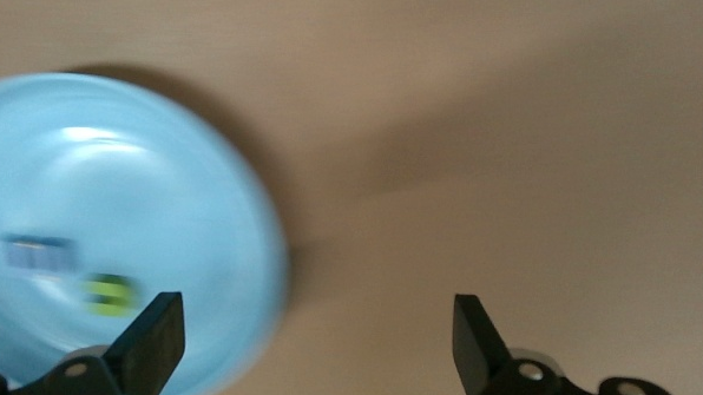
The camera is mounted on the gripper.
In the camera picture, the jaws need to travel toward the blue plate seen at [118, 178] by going up.
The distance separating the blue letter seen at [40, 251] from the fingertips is 0.191 m.
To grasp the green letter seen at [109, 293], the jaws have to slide left.
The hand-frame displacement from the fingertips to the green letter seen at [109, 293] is 0.127 m to the left, 0.031 m down and 0.095 m forward.
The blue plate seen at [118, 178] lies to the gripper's left.
